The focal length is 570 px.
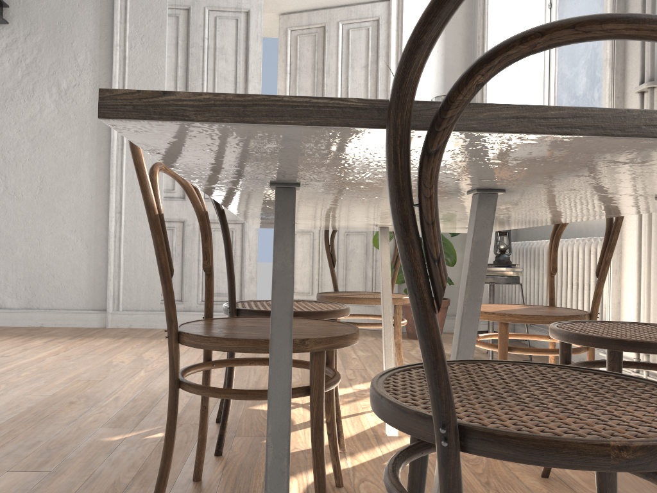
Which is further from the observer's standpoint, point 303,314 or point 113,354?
point 113,354

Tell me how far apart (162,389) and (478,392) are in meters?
2.10

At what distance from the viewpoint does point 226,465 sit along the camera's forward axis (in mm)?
1670

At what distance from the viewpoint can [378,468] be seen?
1.68 m

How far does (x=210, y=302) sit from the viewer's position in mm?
1518

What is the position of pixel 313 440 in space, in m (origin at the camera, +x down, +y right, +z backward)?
(0.40, -0.03, -1.20)

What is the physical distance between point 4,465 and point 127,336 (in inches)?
103

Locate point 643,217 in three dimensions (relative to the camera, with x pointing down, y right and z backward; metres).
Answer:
(-0.14, 1.35, -2.44)

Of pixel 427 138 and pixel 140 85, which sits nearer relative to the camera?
pixel 427 138

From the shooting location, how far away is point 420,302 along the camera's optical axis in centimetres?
57

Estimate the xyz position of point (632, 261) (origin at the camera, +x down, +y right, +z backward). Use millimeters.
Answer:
(45, 1339, -2508)

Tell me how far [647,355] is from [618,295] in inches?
13.4

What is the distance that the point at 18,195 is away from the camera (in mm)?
4618

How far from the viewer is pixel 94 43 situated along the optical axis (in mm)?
4663

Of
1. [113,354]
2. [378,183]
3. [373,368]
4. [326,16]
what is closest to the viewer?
[378,183]

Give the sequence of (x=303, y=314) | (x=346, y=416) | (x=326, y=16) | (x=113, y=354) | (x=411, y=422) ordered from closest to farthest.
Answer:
(x=411, y=422)
(x=303, y=314)
(x=346, y=416)
(x=113, y=354)
(x=326, y=16)

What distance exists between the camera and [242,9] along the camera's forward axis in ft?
15.6

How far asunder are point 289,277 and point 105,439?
50.3 inches

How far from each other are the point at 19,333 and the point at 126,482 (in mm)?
3197

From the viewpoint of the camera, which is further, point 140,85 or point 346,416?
point 140,85

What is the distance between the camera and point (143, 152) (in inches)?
184

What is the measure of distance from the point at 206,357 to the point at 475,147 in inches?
41.6

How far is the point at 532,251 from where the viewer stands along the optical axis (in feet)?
12.4
